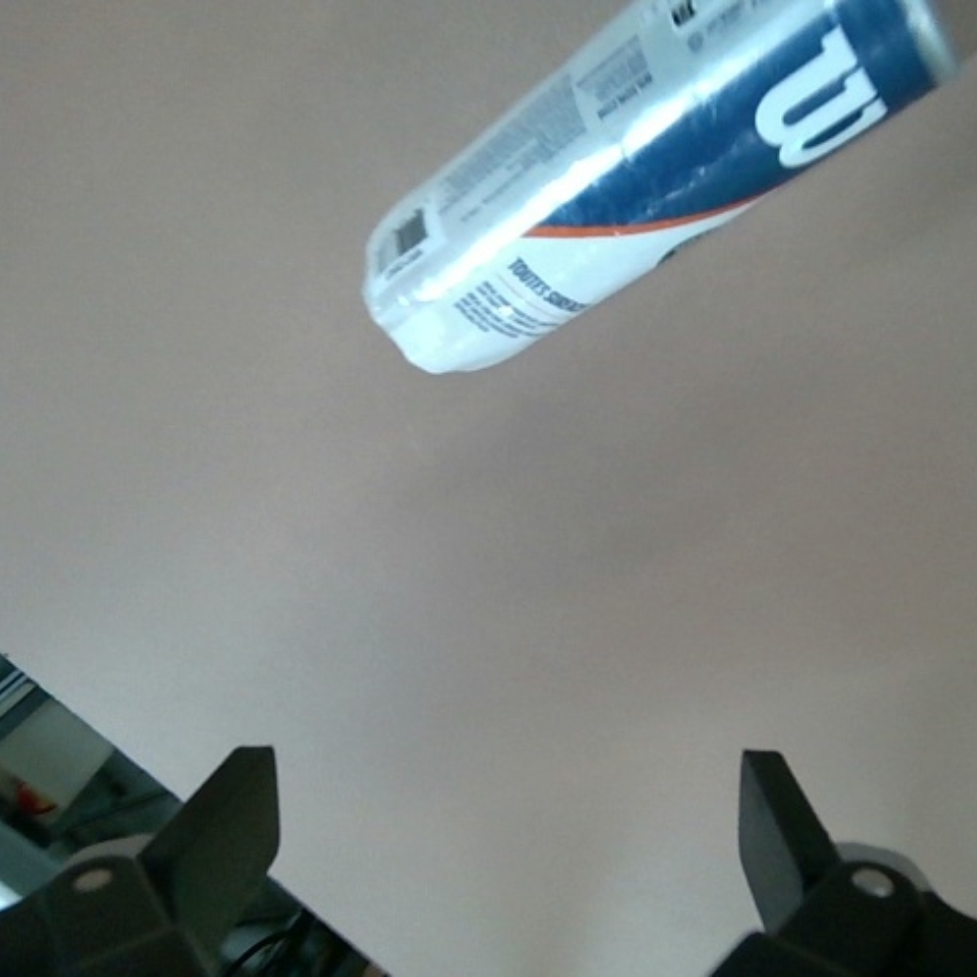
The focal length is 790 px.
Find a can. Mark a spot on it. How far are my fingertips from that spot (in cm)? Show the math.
Where the fingertips would meet: at (508, 795), depth ≈ 16.4 cm
Can: at (695, 106), depth ≈ 21.7 cm
Forward = object depth − fingertip depth = 21.7 − 16.4 = 5.3 cm
Right of the fingertips ≈ 4.8 cm
Down from the fingertips ≈ -17.0 cm
Distance = √(forward² + right² + down²) = √(5.3² + 4.8² + (-17.0)²) = 18.4 cm
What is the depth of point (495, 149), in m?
0.258
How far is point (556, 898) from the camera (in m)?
0.669
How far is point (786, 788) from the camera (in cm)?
13.3
